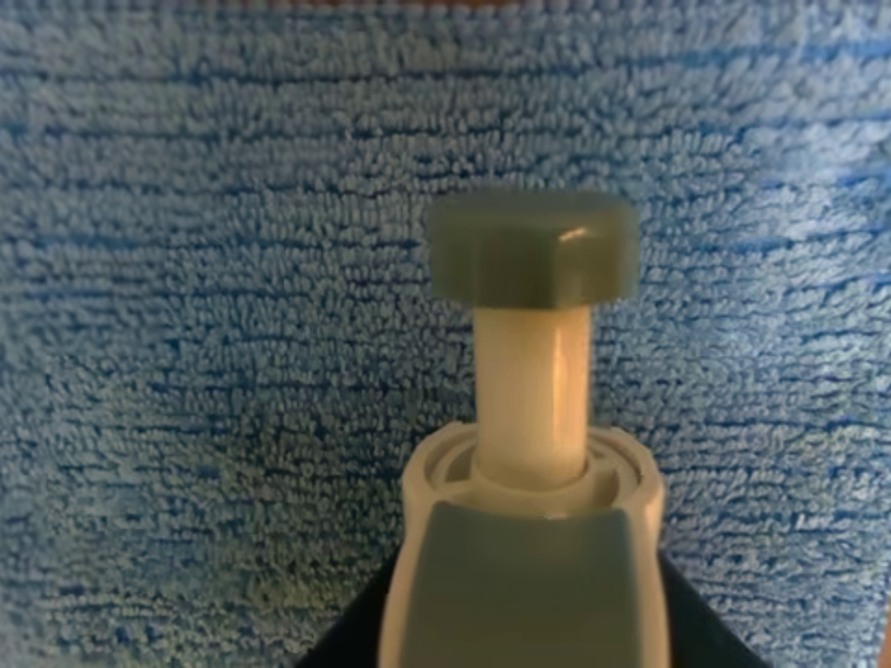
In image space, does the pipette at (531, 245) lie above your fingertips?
Yes.

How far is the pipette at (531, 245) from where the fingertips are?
Close to 54 mm.

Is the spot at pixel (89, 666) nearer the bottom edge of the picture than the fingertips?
Yes.

